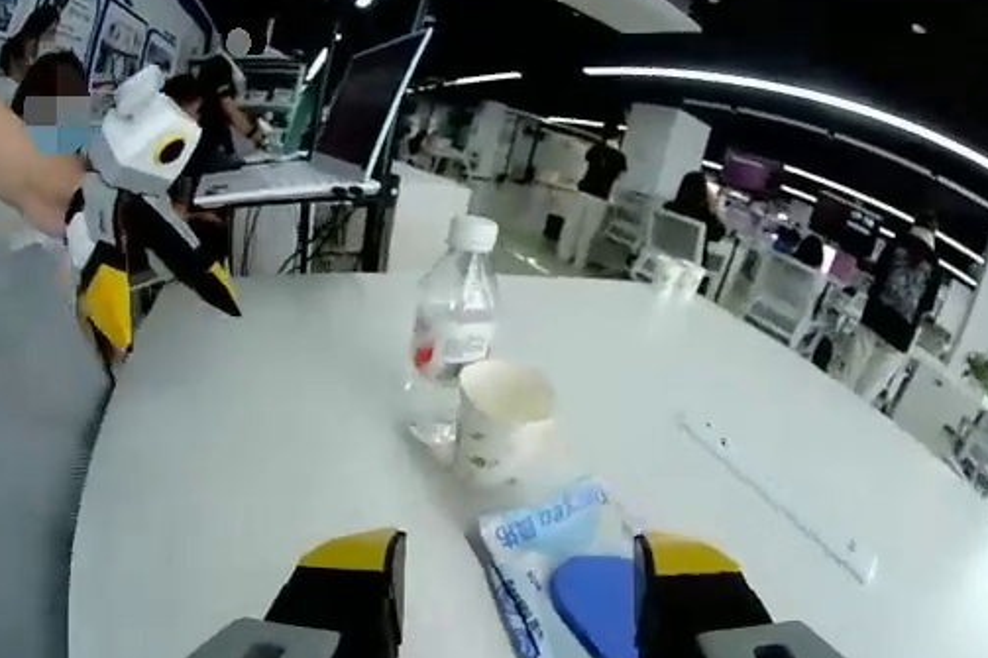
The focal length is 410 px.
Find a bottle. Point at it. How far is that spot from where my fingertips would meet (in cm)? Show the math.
Where the fingertips would meet: pixel (549, 524), depth ~ 12.8 cm
Bottle: pixel (452, 332), depth ~ 27.9 cm
Forward = object depth - fingertip depth = 27.9 - 12.8 = 15.1 cm
Right of the fingertips ~ -5.4 cm
Down from the fingertips ~ -7.1 cm
Straight-line distance = sqrt(forward**2 + right**2 + down**2) = sqrt(15.1**2 + (-5.4)**2 + (-7.1)**2) = 17.5 cm
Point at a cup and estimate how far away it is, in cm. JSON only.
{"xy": [505, 425], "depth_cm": 25.2}
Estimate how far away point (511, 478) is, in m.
0.28
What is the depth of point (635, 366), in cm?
54.6
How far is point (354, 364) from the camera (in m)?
0.40
